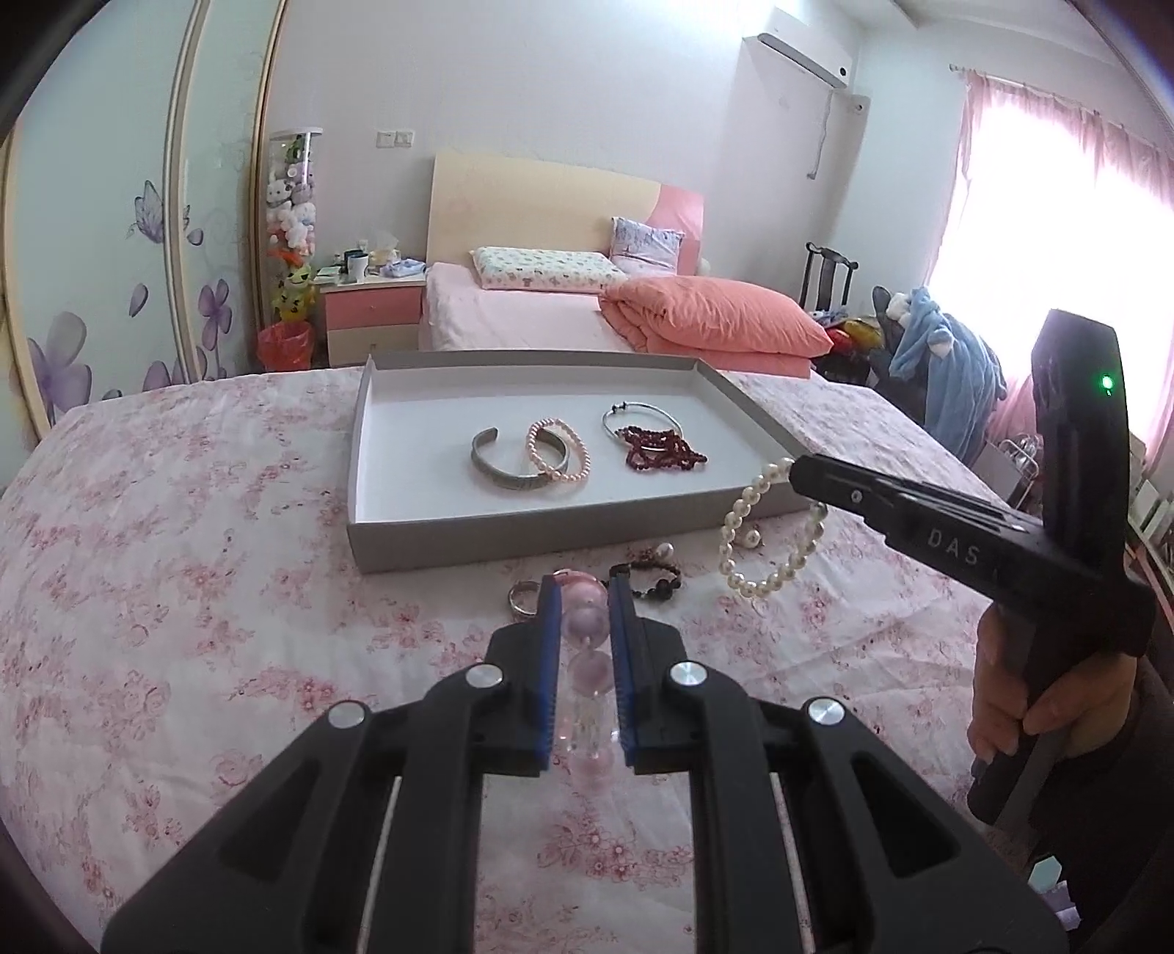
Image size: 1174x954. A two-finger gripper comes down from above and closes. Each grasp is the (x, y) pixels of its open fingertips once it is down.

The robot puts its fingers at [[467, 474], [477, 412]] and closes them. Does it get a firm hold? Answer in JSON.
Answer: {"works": false, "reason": "slips"}

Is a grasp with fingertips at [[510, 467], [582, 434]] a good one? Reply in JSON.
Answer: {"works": true}

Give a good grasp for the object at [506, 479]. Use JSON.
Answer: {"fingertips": [[523, 429], [558, 496]]}

